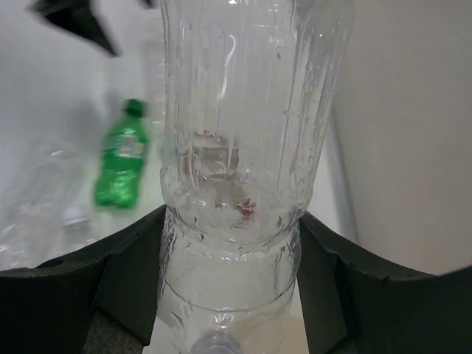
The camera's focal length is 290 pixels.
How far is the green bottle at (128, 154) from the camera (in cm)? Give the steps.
Actual span ≈ 6.3 cm
Edge pixels: (103, 149), (145, 158)
Apparent span = √((145 − 103)² + (158 − 149)²) = 43 px
Distance from the camera = focal length × actual span / apparent span = 290 × 6.3 / 43 = 42.5 cm
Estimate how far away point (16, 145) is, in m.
0.392
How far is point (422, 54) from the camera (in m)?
0.442
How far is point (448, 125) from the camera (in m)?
0.418
